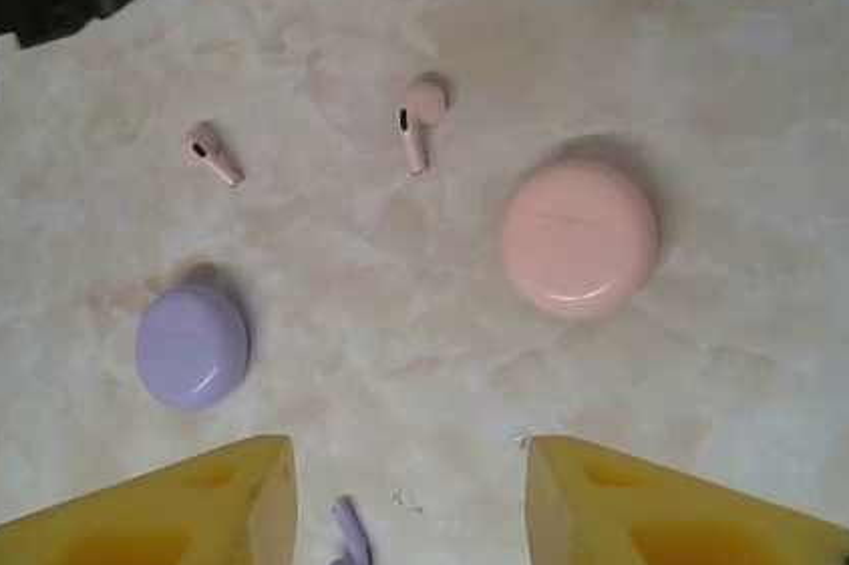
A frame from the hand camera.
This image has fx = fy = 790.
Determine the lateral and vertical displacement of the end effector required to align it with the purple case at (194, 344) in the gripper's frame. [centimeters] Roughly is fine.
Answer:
left: 8 / down: 12
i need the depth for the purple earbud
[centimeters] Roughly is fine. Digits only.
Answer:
28
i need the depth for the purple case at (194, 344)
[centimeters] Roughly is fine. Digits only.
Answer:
30
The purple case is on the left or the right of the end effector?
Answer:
left
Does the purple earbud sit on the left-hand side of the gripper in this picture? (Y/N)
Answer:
Y.
